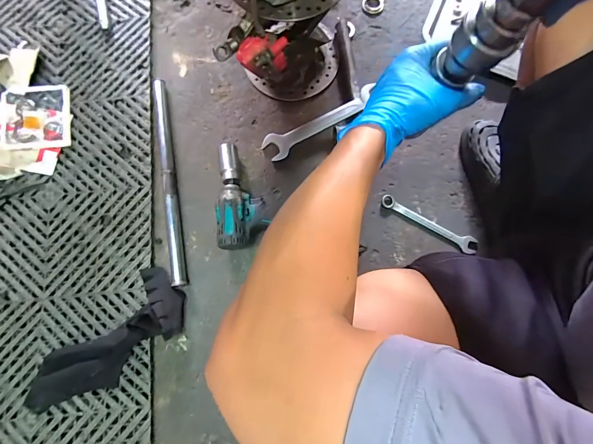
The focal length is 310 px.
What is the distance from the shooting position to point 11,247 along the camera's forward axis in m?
0.603

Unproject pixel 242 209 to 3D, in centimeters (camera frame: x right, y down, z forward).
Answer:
(-10.2, -2.3, 57.4)

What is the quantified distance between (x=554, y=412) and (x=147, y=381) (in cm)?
60.9

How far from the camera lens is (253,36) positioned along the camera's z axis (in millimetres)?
533

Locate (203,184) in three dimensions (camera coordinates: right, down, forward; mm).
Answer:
(-194, -78, 638)

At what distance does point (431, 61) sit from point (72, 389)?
2.400ft

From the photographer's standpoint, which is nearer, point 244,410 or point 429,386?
point 429,386

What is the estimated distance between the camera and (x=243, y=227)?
22.46 inches

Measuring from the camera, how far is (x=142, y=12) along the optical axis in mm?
711

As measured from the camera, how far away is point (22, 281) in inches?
23.24

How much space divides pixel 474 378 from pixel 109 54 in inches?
34.13

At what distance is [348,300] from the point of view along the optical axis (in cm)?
18.7

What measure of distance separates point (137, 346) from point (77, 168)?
0.384 meters

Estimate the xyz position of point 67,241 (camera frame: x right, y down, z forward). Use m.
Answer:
(-0.454, 0.039, 0.606)

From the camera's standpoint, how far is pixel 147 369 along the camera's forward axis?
1.814 feet

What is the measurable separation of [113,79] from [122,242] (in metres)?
0.365

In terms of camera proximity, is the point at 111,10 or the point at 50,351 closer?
the point at 50,351

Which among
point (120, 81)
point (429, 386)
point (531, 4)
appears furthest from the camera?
point (120, 81)

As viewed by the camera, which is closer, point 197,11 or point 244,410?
point 244,410

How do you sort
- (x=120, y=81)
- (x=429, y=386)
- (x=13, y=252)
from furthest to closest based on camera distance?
(x=120, y=81)
(x=13, y=252)
(x=429, y=386)

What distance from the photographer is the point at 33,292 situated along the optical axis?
586 mm

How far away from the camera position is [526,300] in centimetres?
31.8

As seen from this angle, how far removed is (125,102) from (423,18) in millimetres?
702
